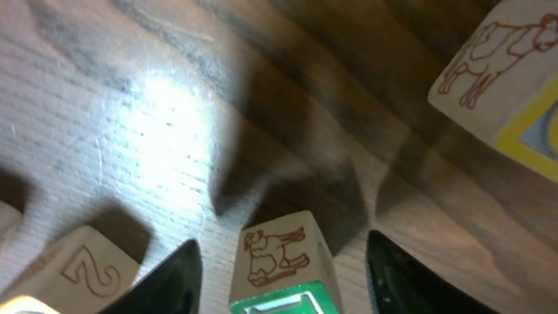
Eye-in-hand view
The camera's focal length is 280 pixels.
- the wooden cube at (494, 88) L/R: right
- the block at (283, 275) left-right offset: 0.3cm to the right
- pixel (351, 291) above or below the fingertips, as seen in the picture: below
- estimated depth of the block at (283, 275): 9.0cm
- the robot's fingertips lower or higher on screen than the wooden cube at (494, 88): lower
